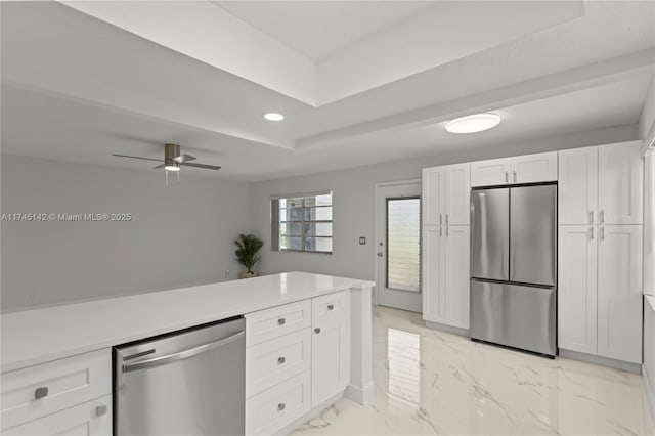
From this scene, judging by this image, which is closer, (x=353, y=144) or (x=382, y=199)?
(x=353, y=144)

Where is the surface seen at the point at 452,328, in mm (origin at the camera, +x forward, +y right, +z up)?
(4070, 1566, -1374)

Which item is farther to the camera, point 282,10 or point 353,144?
point 353,144

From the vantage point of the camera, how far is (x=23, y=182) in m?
4.86

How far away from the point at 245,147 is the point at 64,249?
3.53 meters

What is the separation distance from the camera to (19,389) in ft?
3.54

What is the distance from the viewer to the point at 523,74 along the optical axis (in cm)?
229

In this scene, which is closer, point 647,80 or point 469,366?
point 647,80

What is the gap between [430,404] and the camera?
7.98 ft

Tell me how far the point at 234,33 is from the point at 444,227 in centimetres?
316

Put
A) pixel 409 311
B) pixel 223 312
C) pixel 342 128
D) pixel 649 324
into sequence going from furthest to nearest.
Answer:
pixel 409 311, pixel 342 128, pixel 649 324, pixel 223 312

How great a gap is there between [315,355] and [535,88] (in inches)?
97.7

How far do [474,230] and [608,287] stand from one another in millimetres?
1285

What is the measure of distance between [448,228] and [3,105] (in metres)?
4.65

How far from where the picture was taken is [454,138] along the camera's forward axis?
3.91 metres

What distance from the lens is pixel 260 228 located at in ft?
24.8

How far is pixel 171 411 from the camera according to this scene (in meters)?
1.46

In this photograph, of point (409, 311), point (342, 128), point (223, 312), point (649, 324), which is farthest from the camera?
point (409, 311)

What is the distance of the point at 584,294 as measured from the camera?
10.4 feet

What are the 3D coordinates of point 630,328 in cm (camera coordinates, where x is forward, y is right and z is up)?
(293, 273, -99)

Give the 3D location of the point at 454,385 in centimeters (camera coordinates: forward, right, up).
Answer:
(273, 107, -140)

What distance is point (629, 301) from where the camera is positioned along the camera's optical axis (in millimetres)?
2941

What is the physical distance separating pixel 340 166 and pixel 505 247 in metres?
2.97
